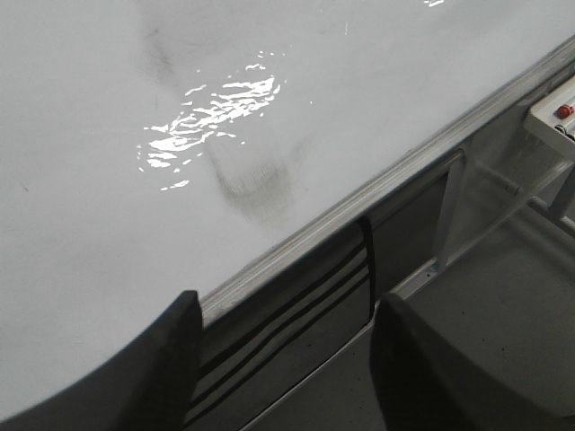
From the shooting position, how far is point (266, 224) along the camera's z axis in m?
0.315

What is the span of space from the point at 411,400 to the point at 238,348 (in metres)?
0.378

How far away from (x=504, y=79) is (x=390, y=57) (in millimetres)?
113

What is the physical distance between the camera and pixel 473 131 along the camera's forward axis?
369 millimetres

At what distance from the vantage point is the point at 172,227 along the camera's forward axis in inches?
11.46

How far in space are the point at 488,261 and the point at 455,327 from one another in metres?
0.208

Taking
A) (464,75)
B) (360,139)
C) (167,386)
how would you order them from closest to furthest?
(167,386)
(360,139)
(464,75)

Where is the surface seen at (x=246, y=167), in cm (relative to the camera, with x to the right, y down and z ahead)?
(-2.9, -2.1, 30.5)

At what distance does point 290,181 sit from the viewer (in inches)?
12.52

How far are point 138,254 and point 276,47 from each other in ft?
0.541

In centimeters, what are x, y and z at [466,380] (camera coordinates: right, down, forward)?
(3.0, 3.1, 7.6)

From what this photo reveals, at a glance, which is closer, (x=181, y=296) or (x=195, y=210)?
(x=181, y=296)

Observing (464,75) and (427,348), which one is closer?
(427,348)

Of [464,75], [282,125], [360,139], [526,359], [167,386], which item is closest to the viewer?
[167,386]

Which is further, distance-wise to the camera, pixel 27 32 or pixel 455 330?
pixel 455 330

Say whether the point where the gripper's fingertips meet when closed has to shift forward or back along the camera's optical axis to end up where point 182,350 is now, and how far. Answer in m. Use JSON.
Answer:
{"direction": "back", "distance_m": 0.023}

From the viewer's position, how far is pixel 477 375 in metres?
0.078

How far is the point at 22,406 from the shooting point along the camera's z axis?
274mm

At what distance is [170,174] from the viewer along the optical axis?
28.6 centimetres

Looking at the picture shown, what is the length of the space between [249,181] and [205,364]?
204 millimetres

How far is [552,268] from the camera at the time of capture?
3.747 feet

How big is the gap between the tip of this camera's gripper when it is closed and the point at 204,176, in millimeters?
193

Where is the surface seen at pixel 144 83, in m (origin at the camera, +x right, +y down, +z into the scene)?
(-0.088, -0.070, 0.274)

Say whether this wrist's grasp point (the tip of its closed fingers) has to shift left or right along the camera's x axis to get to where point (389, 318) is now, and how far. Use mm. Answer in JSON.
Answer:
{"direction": "right", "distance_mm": 23}

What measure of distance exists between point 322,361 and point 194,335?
590 millimetres

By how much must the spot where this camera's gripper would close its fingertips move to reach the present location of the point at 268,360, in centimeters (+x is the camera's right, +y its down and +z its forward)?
(-2.2, 15.3, 39.0)

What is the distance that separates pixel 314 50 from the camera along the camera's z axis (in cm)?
31.1
